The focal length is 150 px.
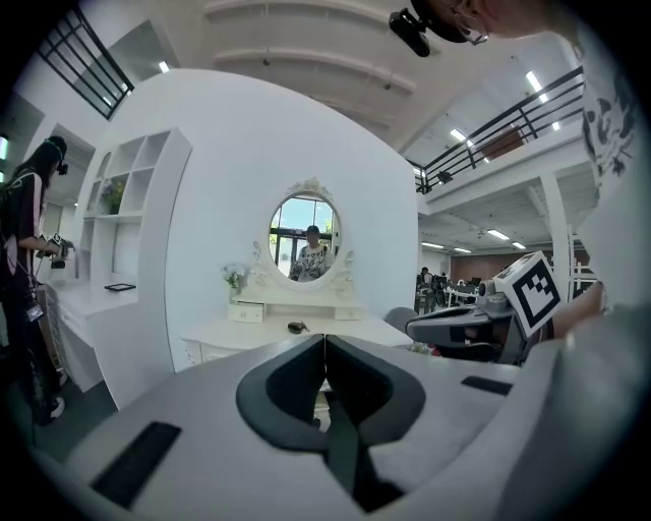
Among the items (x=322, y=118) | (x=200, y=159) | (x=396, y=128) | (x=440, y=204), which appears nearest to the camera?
(x=200, y=159)

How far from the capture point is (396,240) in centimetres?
111.0

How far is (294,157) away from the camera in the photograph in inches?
36.93

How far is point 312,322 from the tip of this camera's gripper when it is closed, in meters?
0.735

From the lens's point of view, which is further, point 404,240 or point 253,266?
point 404,240

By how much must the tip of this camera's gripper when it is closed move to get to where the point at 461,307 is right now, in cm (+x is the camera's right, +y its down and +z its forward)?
(17.7, 1.0, 5.3)

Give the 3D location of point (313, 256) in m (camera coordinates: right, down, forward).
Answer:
(-0.070, -0.028, 0.989)

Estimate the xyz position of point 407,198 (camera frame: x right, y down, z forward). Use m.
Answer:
(0.701, -0.530, 1.161)

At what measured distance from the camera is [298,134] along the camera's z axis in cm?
94.4

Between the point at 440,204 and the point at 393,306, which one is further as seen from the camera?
the point at 440,204

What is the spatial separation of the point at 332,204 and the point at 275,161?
0.498 meters

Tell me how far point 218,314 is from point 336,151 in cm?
131.7

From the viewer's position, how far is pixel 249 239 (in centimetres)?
91.7

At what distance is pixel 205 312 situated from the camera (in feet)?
2.789

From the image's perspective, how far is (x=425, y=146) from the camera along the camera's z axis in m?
3.656

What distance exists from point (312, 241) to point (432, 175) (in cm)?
463.5

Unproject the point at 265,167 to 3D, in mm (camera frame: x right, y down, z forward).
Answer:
(-396, -636, 909)

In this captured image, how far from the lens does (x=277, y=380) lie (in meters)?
0.060

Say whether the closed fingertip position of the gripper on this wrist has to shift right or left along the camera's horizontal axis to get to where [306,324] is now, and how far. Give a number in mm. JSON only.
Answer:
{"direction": "left", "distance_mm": 99}

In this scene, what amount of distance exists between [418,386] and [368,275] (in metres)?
1.026

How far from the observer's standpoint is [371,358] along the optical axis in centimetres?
7.1

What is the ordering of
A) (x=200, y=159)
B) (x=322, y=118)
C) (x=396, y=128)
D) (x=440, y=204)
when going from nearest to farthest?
(x=200, y=159) < (x=322, y=118) < (x=440, y=204) < (x=396, y=128)

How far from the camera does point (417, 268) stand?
3.859 feet

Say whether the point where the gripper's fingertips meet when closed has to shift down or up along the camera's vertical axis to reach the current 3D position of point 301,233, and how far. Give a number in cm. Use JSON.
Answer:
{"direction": "up", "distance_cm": 23.3}

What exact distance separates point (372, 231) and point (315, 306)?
0.646m

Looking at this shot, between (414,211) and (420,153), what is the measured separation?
4.401 metres
